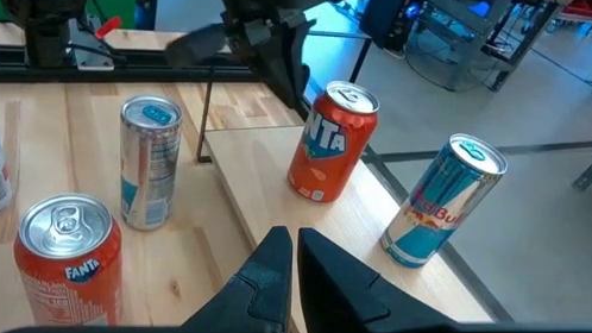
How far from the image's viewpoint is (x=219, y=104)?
61.5cm

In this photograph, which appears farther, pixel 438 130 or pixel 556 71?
pixel 556 71

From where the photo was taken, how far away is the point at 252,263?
0.260 feet

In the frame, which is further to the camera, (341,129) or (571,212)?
(571,212)

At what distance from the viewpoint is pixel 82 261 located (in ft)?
0.741

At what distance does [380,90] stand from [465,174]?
2731 millimetres

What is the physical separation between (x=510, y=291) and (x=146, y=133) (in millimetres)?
1864

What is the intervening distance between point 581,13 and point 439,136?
2.612 meters

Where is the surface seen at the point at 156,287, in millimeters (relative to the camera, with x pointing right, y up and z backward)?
(-132, -114, -351)

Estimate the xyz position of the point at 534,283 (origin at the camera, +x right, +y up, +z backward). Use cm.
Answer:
(108.6, -53.7, -182.5)

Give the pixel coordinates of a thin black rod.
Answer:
(206, 112)

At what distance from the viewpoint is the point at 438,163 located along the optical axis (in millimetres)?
350

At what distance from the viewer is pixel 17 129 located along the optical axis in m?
0.450

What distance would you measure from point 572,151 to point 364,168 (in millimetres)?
3243

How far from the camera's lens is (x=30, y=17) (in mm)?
471

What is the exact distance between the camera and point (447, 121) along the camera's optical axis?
2867mm

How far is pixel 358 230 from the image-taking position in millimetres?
423
